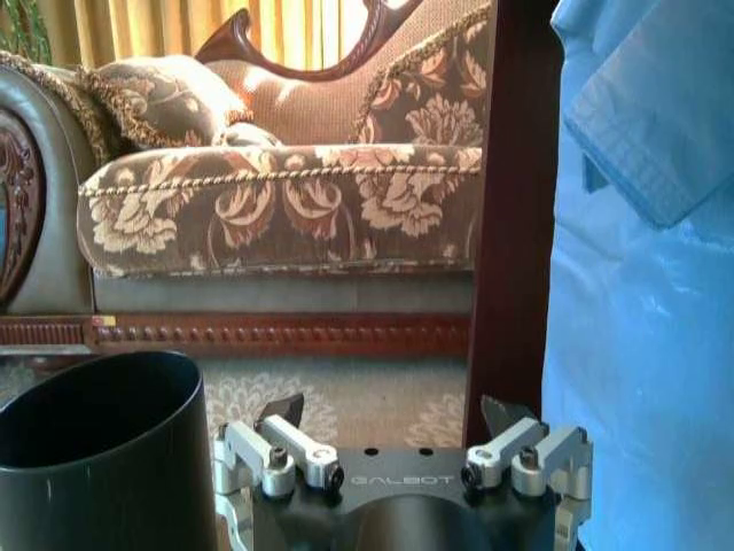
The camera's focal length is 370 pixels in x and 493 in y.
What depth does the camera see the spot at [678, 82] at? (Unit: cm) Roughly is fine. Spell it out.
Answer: sixteen centimetres
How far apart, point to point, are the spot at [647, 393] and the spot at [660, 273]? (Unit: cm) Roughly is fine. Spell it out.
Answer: six centimetres
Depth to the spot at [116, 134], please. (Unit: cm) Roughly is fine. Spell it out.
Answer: ninety-five centimetres
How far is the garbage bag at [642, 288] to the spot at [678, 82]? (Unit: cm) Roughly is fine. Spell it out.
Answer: ten centimetres
